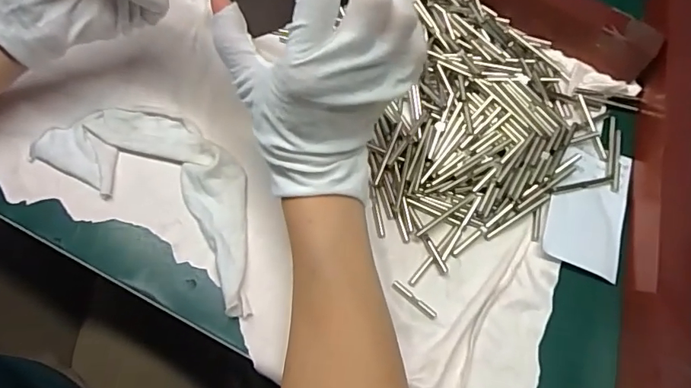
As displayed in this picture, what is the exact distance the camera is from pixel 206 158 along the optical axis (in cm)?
35.1

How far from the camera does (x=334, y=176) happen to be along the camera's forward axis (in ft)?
0.92

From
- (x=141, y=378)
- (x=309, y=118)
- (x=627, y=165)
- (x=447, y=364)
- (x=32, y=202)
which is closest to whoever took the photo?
(x=309, y=118)

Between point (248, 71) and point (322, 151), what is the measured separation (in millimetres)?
59

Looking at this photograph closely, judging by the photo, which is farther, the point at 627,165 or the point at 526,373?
the point at 627,165

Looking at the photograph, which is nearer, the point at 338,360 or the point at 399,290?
the point at 338,360

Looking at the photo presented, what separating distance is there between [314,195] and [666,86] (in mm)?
314

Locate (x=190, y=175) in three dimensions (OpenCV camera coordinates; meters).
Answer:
(-0.108, -0.013, 0.347)

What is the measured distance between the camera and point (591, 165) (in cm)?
37.4

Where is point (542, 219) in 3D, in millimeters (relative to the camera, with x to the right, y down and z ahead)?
(141, 18, 356)

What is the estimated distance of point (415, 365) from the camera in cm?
31.2

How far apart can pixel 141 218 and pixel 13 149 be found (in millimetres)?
106

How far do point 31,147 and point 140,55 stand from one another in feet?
0.34

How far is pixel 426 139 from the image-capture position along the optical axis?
1.211ft

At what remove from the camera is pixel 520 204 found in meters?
0.35

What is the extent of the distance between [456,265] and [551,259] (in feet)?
0.22

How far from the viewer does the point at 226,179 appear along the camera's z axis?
350mm

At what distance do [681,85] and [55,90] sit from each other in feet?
1.61

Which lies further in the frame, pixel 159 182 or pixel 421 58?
pixel 159 182

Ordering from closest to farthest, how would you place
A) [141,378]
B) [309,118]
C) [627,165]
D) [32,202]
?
1. [309,118]
2. [32,202]
3. [627,165]
4. [141,378]

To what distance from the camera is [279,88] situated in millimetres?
250

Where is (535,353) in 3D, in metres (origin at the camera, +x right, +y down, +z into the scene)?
(0.122, 0.103, 0.320)

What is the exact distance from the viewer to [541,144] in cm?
36.5
